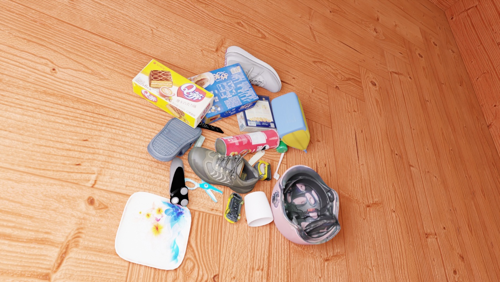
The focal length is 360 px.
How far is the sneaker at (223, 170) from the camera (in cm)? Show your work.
Edge pixels: (187, 156), (259, 179)
Real span across the view ≈ 22.5 cm
Span in the image = √((259 - 187)² + (179 - 156)²) = 76 px
Distance from the camera = focal length × real span / span in the image = 360 × 22.5 / 76 = 106.6 cm
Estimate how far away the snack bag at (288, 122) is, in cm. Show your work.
Edge pixels: (289, 92), (305, 152)
Real span across the view ≈ 22.8 cm
Span in the image = √((305 - 289)² + (152 - 92)²) = 62 px
Distance from the camera = focal length × real span / span in the image = 360 × 22.8 / 62 = 132.4 cm
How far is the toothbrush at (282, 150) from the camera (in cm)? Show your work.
Edge pixels: (284, 142), (273, 177)
Real span across the view ≈ 13.4 cm
Span in the image = √((284 - 273)² + (177 - 142)²) = 37 px
Distance from the camera = focal length × real span / span in the image = 360 × 13.4 / 37 = 130.4 cm
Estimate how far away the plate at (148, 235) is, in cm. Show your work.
Edge pixels: (119, 222), (188, 239)
Real span across the view ≈ 18.8 cm
Span in the image = √((188 - 119)² + (239 - 222)²) = 71 px
Distance from the camera = focal length × real span / span in the image = 360 × 18.8 / 71 = 95.3 cm
